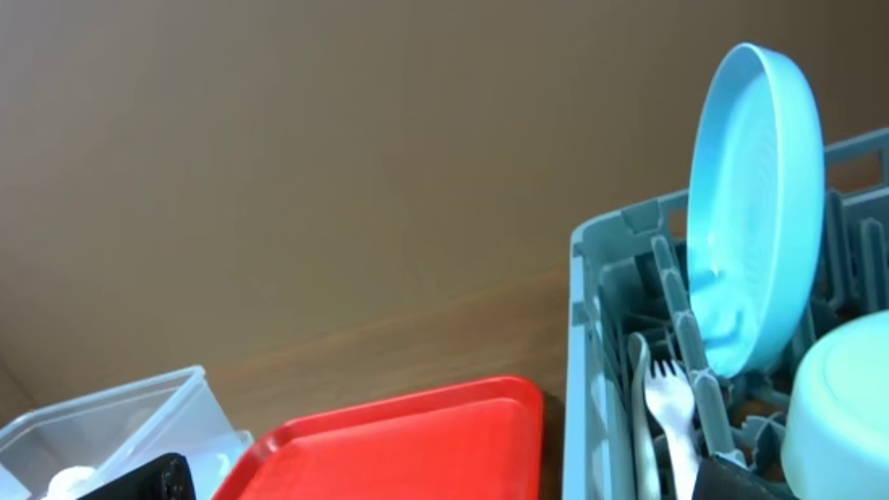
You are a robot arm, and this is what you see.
Is the red tray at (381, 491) higher or lower than the gripper's aim point in the wrist camera, and by what distance?
Options: 23.3 cm down | 23.3 cm up
23.3 cm down
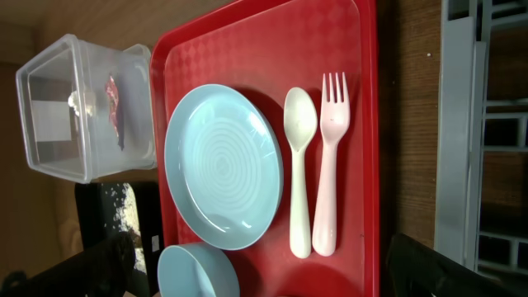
Is the red tray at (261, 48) higher or lower than the gripper's aim point in the wrist camera, and by what distance?
Options: 5.1 cm down | 5.1 cm up
5.1 cm up
